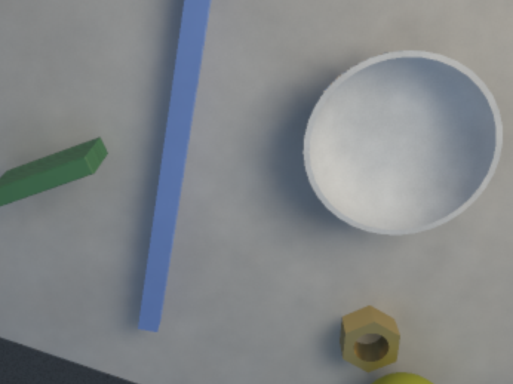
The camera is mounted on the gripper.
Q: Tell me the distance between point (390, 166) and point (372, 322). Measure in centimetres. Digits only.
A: 9.3
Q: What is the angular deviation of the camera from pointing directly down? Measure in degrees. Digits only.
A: 24
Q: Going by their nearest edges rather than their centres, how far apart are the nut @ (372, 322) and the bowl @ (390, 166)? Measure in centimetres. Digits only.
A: 6.4
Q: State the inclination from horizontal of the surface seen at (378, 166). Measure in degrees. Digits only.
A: 0
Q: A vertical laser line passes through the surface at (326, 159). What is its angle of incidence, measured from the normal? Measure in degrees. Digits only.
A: 45
